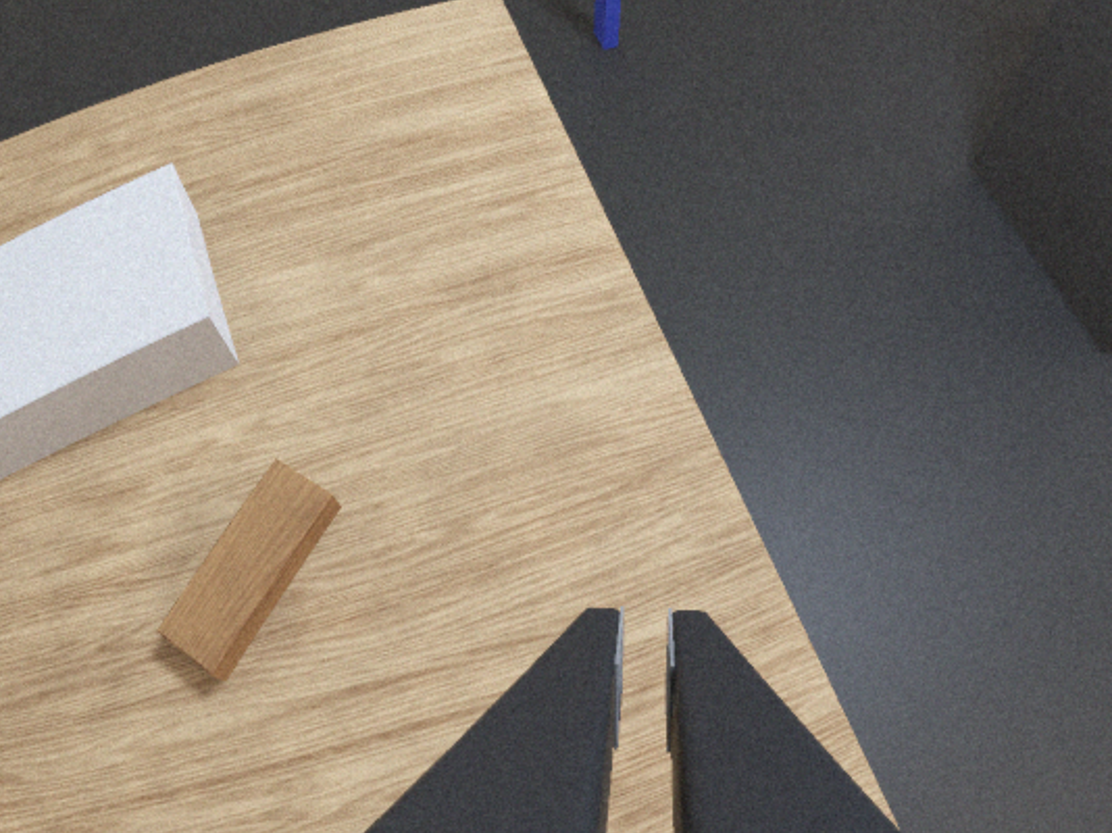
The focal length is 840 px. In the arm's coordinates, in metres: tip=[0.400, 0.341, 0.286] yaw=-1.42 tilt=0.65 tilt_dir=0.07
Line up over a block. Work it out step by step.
Block: at (248, 569)
Going straight down, the gripper lands at: (608, 748)
Error right in the image ≈ -0.178 m
Error up in the image ≈ 0.066 m
Image right, in the arm's axes = (cos(yaw), sin(yaw)) = (cos(-1.42), sin(-1.42)) = (0.150, -0.989)
Image up, in the arm's axes = (-sin(yaw), cos(yaw)) = (0.989, 0.150)
Move = error right × image right + error up × image up = -0.178 × (0.150, -0.989) + 0.066 × (0.989, 0.150) = (0.039, 0.186) m
Target = tip + move = (0.400, 0.341) + (0.039, 0.186) = (0.439, 0.527) m
Distance to move = √(0.039² + 0.186²) = 0.190 m
Lined up to begin with (within 0.02 m)? 0.190 ≥ 0.02, so no
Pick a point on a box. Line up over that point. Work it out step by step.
Box: at (63, 334)
Going straight down, the gripper lands at: (608, 748)
Error right in the image ≈ -0.314 m
Error up in the image ≈ 0.170 m
Image right, in the arm's axes = (cos(yaw), sin(yaw)) = (cos(-1.42), sin(-1.42)) = (0.150, -0.989)
Image up, in the arm's axes = (-sin(yaw), cos(yaw)) = (0.989, 0.150)
Move = error right × image right + error up × image up = -0.314 × (0.150, -0.989) + 0.170 × (0.989, 0.150) = (0.121, 0.336) m
Target = tip + move = (0.400, 0.341) + (0.121, 0.336) = (0.521, 0.677) m
Distance to move = √(0.121² + 0.336²) = 0.357 m
Lined up to begin with (within 0.02 m)? 0.357 ≥ 0.02, so no
